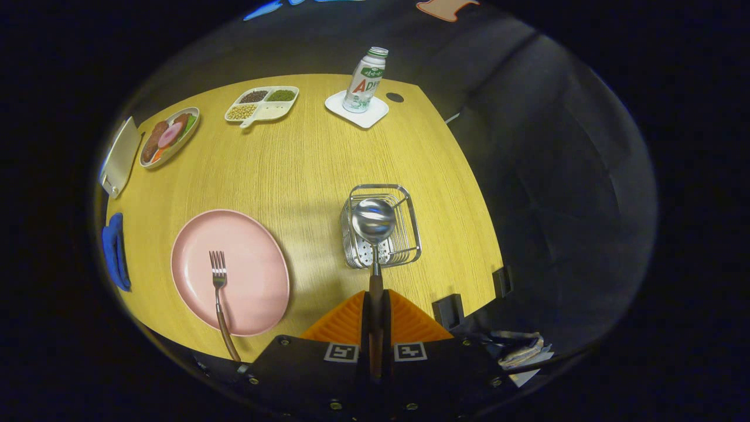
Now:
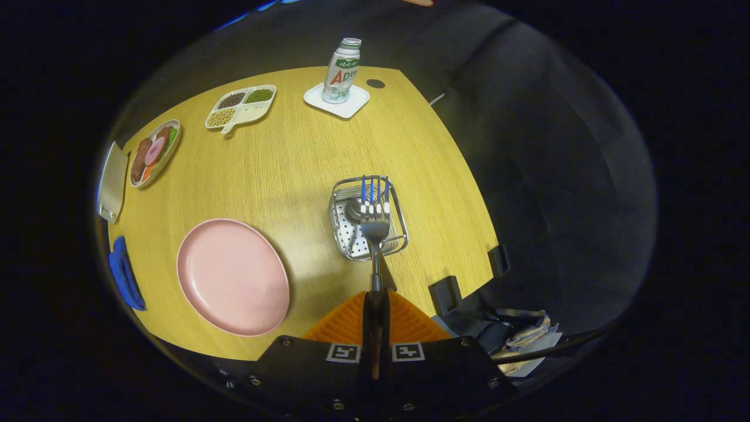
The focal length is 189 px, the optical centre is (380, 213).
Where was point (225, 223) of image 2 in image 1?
[230, 215]
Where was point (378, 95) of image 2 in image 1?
[397, 108]
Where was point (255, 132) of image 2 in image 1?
[274, 130]
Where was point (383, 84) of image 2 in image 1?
[402, 99]
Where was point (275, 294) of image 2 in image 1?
[274, 294]
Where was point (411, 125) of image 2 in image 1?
[427, 141]
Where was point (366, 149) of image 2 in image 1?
[382, 160]
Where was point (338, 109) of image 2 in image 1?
[358, 118]
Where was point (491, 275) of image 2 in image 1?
[493, 296]
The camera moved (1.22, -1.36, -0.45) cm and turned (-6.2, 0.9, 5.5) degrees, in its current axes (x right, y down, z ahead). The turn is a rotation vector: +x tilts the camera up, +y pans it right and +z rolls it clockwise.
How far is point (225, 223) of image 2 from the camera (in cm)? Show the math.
In image 1: (230, 215)
Lens distortion: too large to triangulate
Estimated depth ~ 20.0 cm
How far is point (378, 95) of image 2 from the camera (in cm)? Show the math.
In image 1: (397, 108)
Lens distortion: too large to triangulate
Estimated depth ~ 40.7 cm
